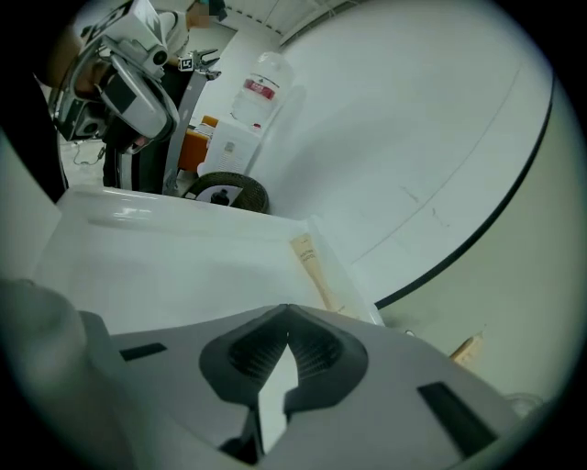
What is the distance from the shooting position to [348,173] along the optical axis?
32.1 cm

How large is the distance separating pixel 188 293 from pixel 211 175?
0.798 m

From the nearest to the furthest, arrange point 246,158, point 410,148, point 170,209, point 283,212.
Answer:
point 170,209 → point 410,148 → point 283,212 → point 246,158

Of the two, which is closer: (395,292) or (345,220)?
(395,292)

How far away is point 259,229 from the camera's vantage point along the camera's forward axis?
0.273m

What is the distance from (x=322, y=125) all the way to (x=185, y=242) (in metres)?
0.539

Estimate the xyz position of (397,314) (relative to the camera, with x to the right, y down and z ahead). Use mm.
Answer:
(281, 212, 287)

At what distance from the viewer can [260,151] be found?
32.33 inches

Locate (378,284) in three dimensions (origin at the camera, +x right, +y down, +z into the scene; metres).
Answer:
(0.167, 0.095, 0.235)

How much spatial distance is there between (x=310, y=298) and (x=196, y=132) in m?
1.581

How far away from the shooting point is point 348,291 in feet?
0.832

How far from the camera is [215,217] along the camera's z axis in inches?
8.62

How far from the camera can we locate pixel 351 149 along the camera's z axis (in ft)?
1.040

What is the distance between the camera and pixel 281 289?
227 mm

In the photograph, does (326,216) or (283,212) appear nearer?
(326,216)

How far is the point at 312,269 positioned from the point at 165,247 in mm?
251

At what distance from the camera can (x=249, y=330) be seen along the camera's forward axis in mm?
69

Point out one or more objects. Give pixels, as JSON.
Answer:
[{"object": "red label", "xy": [262, 87]}]
